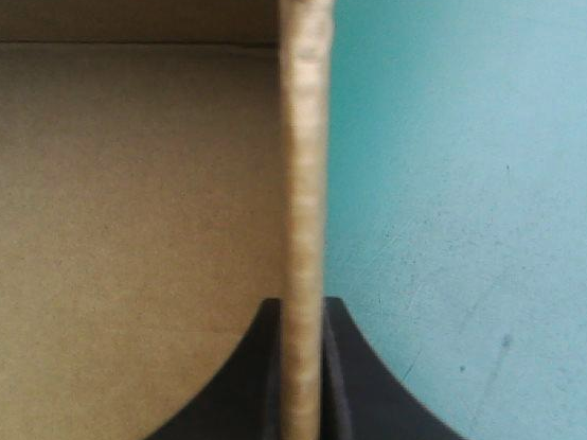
(1) In this picture, how far from the camera is the spot at (365, 23) (centimetres)?
Solution: 53.9 centimeters
(2) How big is the depth gap between the spot at (345, 104) and the spot at (575, 281) (centimetres)?
Solution: 10.7 centimeters
(3) Camera-wise, the spot at (362, 236) or the spot at (461, 393), which is closer?
Solution: the spot at (461, 393)
(4) At what distance from the camera does the spot at (406, 215) appear (centimetres)?
Solution: 44.6 centimeters
(5) How far does the camera sit from the spot at (513, 121) (centimetres)?
Solution: 46.0 centimeters
